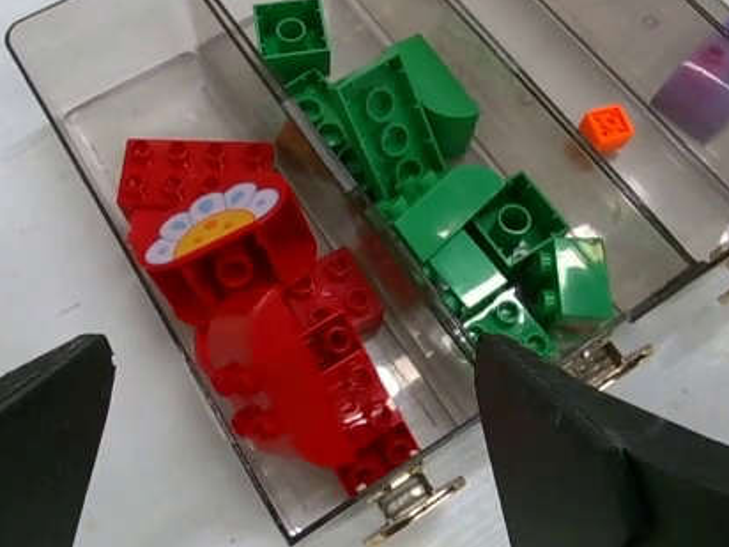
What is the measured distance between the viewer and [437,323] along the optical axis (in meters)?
0.271

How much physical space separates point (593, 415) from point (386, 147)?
0.199m

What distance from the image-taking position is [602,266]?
0.265 meters

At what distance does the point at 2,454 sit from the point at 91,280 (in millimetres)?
203

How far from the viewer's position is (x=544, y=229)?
11.23 inches

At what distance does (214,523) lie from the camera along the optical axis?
255 mm

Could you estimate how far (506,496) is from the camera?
0.426 ft

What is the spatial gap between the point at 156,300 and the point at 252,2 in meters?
0.163

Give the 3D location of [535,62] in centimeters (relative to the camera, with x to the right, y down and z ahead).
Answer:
(8.2, -10.2, 34.0)

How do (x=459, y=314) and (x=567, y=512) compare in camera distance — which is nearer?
(x=567, y=512)

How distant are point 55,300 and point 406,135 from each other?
0.533ft

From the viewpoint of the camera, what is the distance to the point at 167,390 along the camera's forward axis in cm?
27.3

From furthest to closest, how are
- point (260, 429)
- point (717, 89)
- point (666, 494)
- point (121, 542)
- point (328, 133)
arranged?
1. point (717, 89)
2. point (328, 133)
3. point (121, 542)
4. point (260, 429)
5. point (666, 494)

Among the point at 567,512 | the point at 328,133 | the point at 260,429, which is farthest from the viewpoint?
the point at 328,133

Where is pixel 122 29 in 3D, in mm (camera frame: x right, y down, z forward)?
(-107, -108, 298)

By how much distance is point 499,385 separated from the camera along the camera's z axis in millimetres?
134

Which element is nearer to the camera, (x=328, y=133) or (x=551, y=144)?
(x=328, y=133)

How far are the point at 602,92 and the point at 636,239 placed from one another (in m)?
0.076

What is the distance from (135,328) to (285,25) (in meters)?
0.152

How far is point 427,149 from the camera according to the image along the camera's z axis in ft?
0.960

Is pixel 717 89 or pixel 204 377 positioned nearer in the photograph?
pixel 204 377

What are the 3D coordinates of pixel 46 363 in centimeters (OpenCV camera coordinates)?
(-5.7, 1.6, 12.0)

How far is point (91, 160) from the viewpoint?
0.310m
